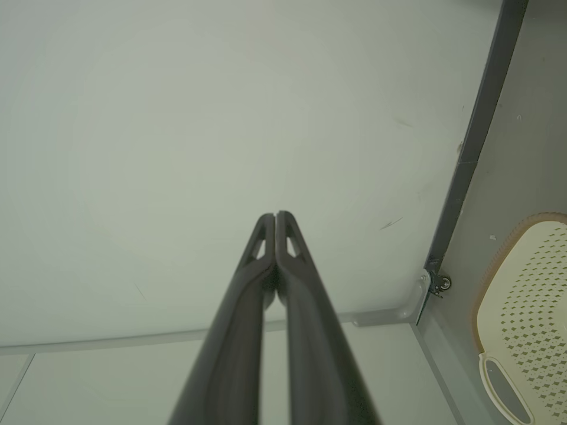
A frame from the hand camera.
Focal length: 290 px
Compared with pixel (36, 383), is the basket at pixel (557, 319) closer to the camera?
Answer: yes
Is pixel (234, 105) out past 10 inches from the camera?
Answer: yes
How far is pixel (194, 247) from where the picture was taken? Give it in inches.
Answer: 26.9 inches
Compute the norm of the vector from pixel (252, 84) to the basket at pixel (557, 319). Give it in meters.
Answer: 0.625 meters
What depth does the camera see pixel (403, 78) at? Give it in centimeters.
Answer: 51.6 centimeters
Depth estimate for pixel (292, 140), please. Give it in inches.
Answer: 21.8 inches
